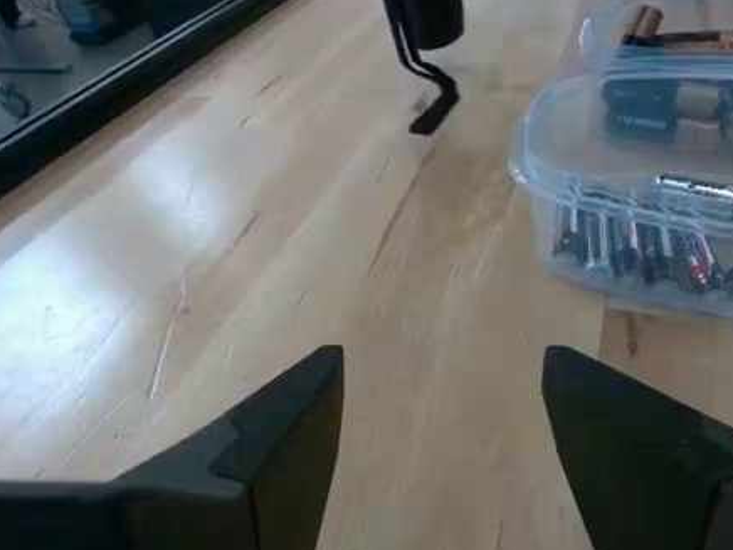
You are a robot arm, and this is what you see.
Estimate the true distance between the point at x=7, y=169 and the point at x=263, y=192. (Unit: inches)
roughly 6.1 in
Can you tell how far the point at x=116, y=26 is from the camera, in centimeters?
roughly 316.8 cm
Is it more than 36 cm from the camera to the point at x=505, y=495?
no
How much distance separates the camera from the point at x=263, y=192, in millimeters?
roughly 285 mm
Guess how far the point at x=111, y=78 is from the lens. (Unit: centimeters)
roughly 37.8 cm
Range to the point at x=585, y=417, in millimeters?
roughly 86 mm
